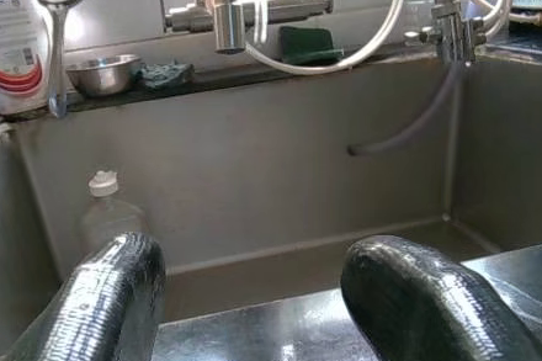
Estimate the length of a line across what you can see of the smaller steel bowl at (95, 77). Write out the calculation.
True size ≈ 7.4 cm
Endpoints: (71, 82), (139, 70)
Size in the image = sqrt((139 - 71)^2 + (82 - 70)^2) = 69 px
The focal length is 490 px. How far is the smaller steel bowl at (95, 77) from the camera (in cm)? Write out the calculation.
Depth = focal length * true size / size in the image = 490 * 7.4 / 69 = 52.6 cm
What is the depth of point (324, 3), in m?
0.552
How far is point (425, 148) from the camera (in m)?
0.630
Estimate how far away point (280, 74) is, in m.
0.550
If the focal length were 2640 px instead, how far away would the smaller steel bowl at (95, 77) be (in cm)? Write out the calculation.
Depth = focal length * true size / size in the image = 2640 * 7.4 / 69 = 283.1 cm
